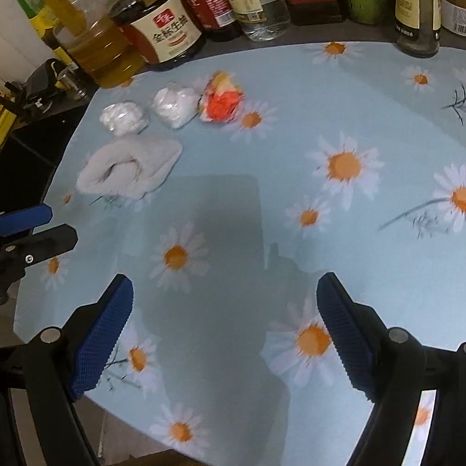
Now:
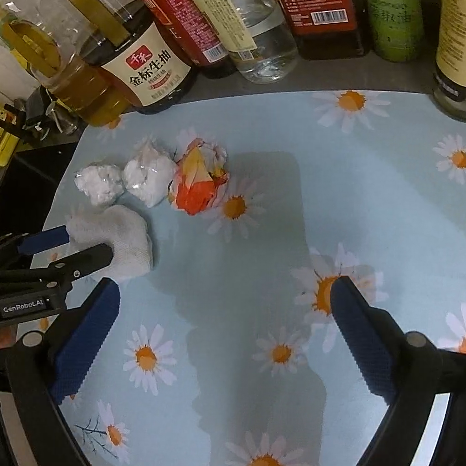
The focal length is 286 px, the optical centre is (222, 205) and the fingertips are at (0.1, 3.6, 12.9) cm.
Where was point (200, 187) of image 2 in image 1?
[228, 96]
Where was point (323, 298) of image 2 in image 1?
[335, 170]
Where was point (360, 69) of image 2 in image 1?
[340, 31]
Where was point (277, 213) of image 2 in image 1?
[287, 119]
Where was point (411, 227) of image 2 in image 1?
[391, 119]
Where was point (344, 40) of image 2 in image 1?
[326, 11]
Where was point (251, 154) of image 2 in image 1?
[260, 86]
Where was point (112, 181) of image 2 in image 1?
[137, 114]
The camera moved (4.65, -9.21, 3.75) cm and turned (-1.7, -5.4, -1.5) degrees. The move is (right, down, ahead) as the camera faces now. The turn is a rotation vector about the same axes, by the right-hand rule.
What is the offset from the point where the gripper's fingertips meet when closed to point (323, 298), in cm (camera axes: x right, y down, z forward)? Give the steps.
Same point in image 1: (335, 170)
Lens distortion: too large to triangulate
Depth: about 16.9 cm
Right of the camera: about 6.5 cm
Down from the camera: about 6.0 cm
Offset = (right, down, depth) - fingertips = (6.5, 6.0, 16.9) - (0.1, 3.6, 12.9) = (6.4, 2.4, 4.0) cm
Between the fingers? no
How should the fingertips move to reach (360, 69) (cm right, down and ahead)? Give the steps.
Same point in image 1: (340, 31)
Lens distortion: too large to triangulate
Depth: about 21.8 cm
Right of the camera: about 12.6 cm
Down from the camera: about -12.4 cm
Offset = (right, down, depth) - fingertips = (12.6, -12.4, 21.8) - (0.1, 3.6, 12.9) = (12.5, -16.0, 8.9) cm
Between the fingers? no
